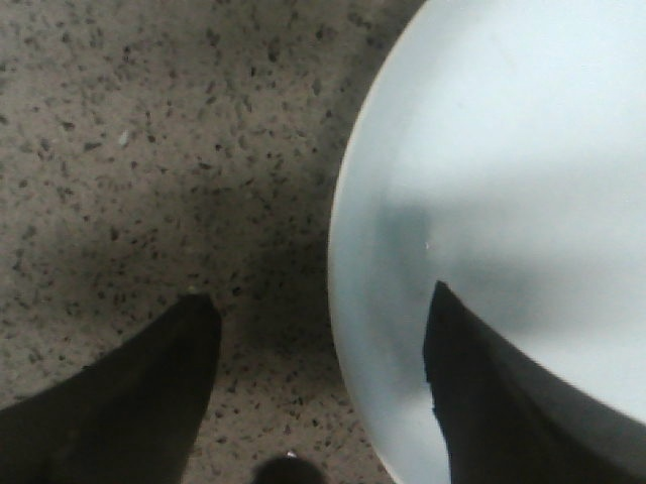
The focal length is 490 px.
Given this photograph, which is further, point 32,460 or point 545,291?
point 545,291

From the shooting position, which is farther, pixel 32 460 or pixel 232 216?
pixel 232 216

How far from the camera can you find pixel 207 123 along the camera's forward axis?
0.13m

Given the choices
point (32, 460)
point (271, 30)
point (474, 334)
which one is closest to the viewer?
point (32, 460)

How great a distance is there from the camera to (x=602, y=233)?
0.444 ft

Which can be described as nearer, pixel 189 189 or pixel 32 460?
pixel 32 460

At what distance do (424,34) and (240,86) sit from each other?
47 millimetres

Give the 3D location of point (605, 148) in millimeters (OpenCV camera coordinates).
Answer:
(75, -19, 132)

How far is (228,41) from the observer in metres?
0.12

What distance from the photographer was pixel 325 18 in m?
0.12

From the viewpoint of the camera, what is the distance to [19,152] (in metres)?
0.12

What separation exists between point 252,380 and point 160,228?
48 mm

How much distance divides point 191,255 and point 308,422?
57 millimetres

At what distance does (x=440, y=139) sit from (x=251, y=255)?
58 mm

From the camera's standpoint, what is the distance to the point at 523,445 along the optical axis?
77 millimetres

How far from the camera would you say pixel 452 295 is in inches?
4.47

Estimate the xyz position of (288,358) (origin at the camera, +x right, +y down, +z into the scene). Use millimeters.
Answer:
(-10, 38, 135)

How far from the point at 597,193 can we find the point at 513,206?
0.02 meters

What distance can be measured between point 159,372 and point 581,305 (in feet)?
0.37

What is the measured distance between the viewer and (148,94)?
0.12m

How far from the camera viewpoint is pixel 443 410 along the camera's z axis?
10.9 cm

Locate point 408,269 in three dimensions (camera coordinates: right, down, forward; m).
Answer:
(0.022, 0.013, 0.131)

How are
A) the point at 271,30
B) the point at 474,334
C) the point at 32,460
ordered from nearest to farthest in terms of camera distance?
the point at 32,460 → the point at 474,334 → the point at 271,30
